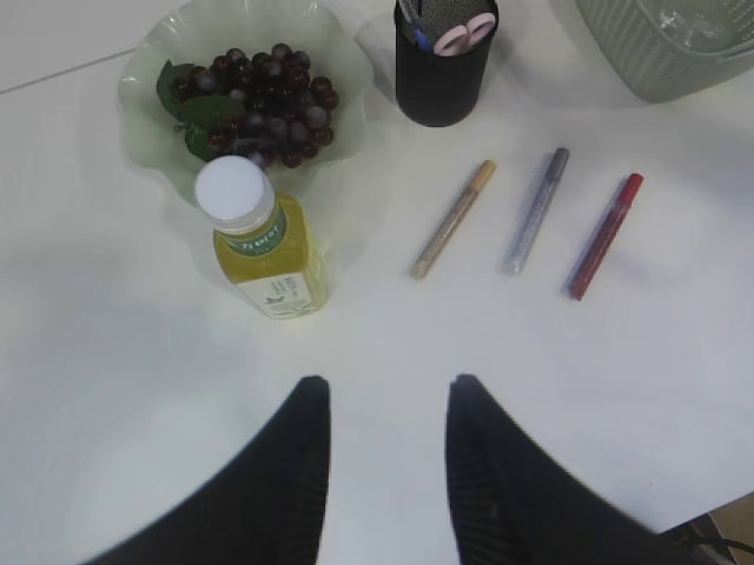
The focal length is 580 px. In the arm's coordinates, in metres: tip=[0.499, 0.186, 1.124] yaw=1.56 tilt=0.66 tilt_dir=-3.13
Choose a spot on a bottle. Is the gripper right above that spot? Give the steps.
Bottle: at (265, 241)
Spot straight below the gripper: (390, 433)
Error right in the image ~ -0.073 m
Error up in the image ~ 0.107 m
Image right, in the arm's axes = (cos(yaw), sin(yaw)) = (cos(1.56), sin(1.56)) = (0.011, 1.000)
Image up, in the arm's axes = (-sin(yaw), cos(yaw)) = (-1.000, 0.011)
Move = error right * image right + error up * image up = -0.073 * (0.011, 1.000) + 0.107 * (-1.000, 0.011) = (-0.108, -0.072) m
Target = tip + move = (0.499, 0.186) + (-0.108, -0.072) = (0.391, 0.114) m
Length of the move = sqrt((-0.108)**2 + (-0.072)**2) = 0.130 m
Lined up (within 0.02 m)? 0.130 >= 0.02, so no
